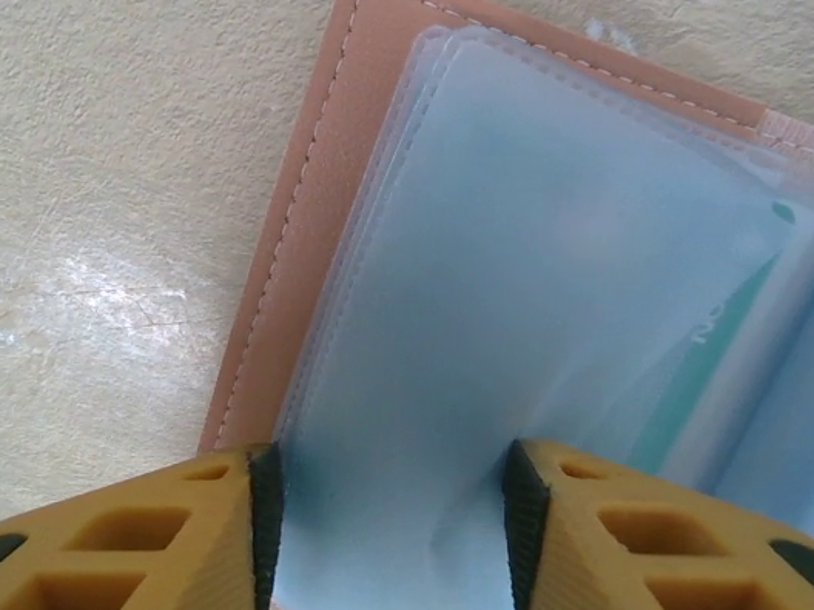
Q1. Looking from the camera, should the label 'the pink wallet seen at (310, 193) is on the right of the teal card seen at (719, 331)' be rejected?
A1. Yes

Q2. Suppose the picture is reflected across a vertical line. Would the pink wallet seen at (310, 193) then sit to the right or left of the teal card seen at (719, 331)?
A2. Right

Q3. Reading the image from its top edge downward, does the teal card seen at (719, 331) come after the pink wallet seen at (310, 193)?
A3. Yes

